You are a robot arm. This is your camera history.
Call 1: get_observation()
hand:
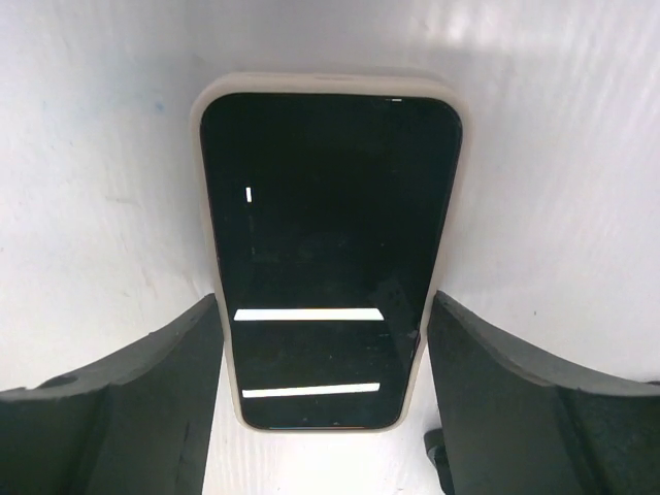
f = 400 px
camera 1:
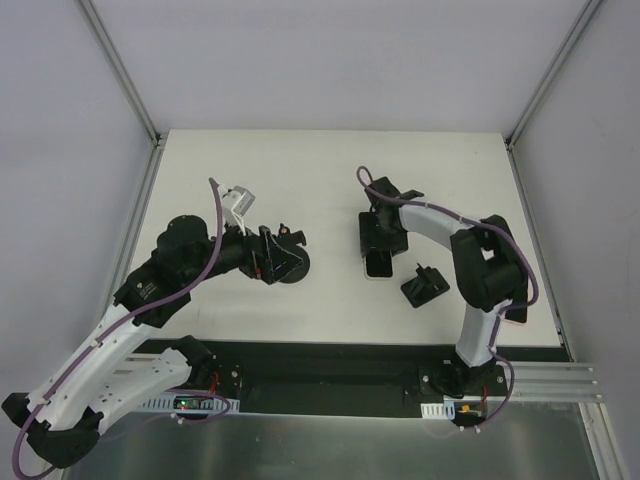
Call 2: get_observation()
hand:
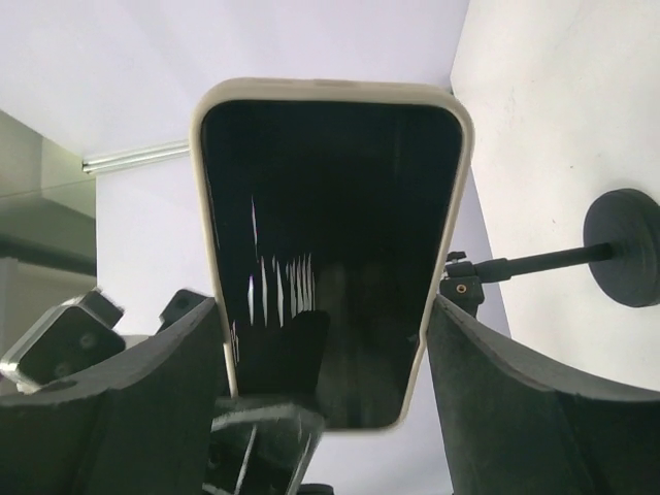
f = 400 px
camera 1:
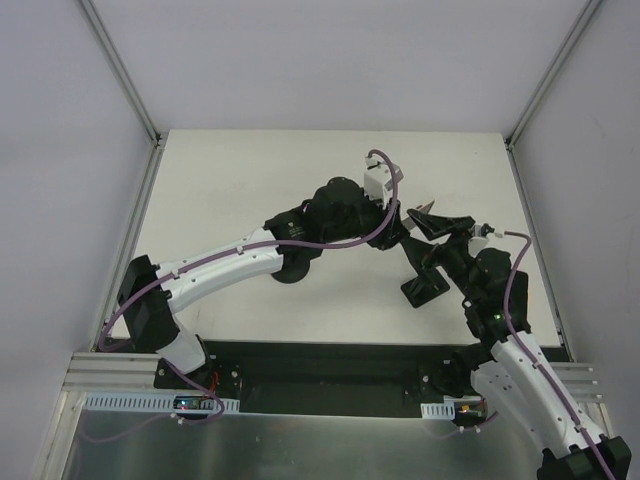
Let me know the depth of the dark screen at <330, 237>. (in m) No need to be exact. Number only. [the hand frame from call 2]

0.12

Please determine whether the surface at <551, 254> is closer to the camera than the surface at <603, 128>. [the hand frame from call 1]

nope

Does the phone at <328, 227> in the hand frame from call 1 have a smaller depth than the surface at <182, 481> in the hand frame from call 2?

nope

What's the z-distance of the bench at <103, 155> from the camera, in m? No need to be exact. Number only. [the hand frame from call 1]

0.13

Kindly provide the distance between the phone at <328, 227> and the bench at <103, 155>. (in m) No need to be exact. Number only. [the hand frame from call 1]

0.08

